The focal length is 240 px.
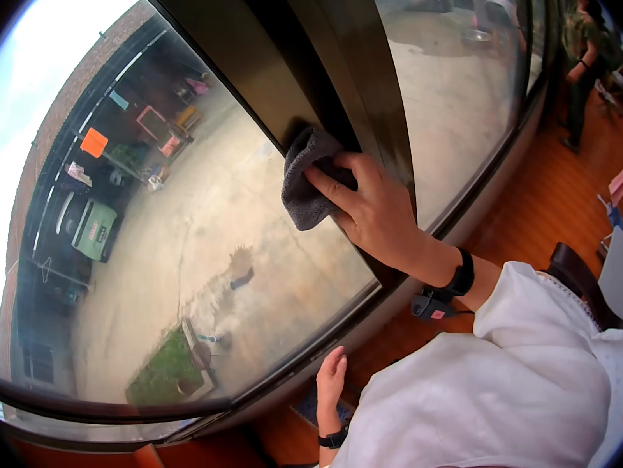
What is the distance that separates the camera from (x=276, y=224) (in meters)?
2.16

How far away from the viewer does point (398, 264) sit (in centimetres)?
24.4

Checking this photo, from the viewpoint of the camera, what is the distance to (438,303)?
0.874ft

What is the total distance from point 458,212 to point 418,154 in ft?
4.29

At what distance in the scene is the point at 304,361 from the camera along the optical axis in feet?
2.57

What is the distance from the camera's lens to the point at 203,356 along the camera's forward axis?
69.27 inches

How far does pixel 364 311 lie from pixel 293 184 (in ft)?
2.20

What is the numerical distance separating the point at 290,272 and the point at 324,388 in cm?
146.2

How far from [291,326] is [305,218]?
5.424 ft

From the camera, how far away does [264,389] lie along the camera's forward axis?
786 mm

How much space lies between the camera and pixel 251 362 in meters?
1.69

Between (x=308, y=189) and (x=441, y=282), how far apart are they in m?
0.19

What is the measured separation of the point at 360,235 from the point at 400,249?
0.04 metres

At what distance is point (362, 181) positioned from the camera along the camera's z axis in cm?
22.1

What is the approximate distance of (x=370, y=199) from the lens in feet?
0.72

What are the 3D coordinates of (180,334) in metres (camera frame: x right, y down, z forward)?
(-1.361, 1.032, 2.053)

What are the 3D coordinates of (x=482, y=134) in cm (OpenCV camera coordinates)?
(142.8, -84.4, 150.5)

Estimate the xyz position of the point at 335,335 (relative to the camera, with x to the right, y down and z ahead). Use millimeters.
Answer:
(85, 357, 789)
